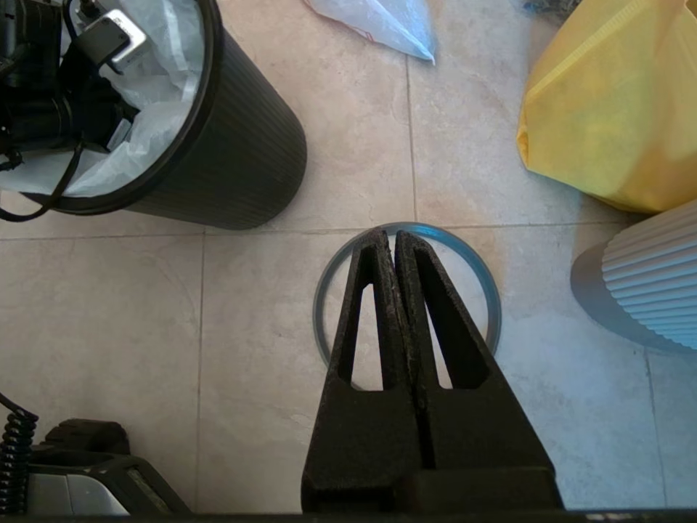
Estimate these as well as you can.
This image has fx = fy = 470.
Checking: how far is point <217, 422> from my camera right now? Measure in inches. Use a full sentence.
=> Point <217, 422> lies at roughly 24.6 inches from the camera.
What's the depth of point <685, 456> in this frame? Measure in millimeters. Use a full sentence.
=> Point <685, 456> lies at roughly 605 millimeters from the camera.
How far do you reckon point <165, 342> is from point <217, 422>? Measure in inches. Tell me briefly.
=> Straight-line distance, point <165, 342> to point <217, 422>: 5.2 inches.
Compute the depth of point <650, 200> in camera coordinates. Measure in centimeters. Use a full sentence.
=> The estimated depth of point <650, 200> from the camera is 52.4 centimeters.
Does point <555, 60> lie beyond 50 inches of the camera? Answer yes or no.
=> no
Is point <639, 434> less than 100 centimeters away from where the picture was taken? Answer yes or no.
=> yes
